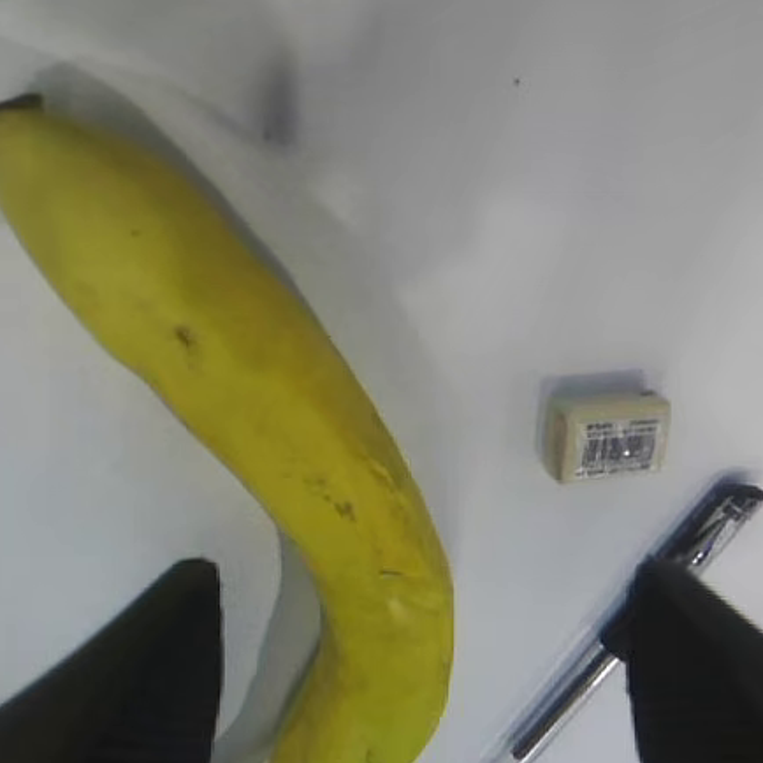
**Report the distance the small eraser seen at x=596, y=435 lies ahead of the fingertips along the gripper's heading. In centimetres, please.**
10.6 cm

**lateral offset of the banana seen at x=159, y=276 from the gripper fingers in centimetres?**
4.7 cm to the left

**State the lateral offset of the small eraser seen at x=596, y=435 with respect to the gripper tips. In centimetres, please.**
4.5 cm to the right

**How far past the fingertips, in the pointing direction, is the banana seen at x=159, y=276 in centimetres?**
4.8 cm

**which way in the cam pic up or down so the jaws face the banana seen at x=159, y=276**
Up

